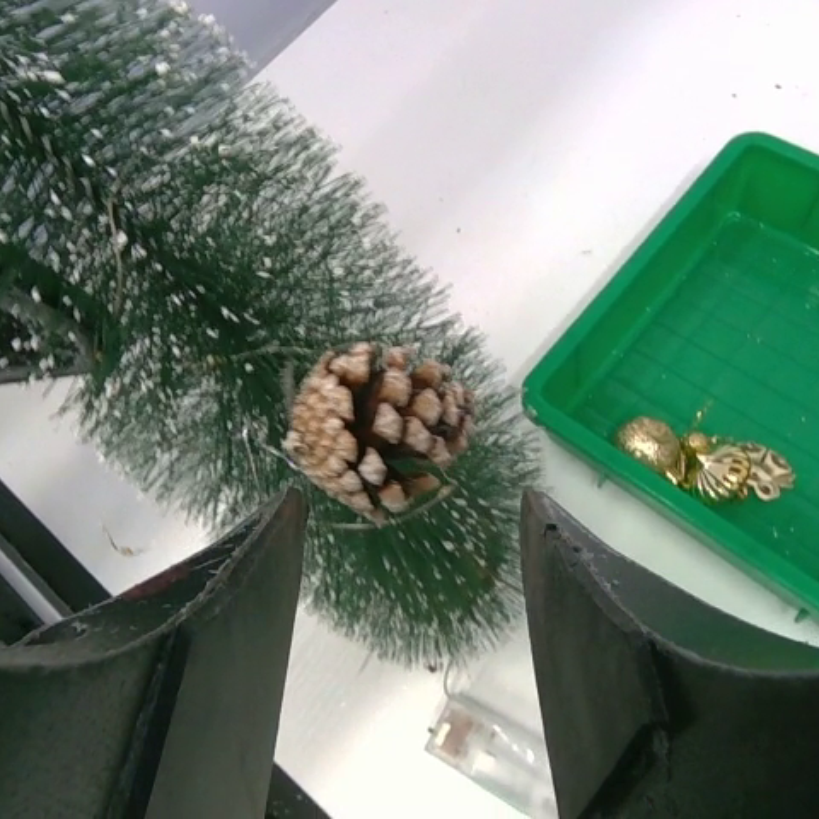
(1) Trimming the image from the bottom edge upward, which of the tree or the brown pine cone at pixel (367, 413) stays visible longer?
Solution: The tree
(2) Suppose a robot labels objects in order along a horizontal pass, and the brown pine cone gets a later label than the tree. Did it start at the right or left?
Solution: Left
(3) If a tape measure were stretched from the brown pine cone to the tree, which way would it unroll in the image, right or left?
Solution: Left
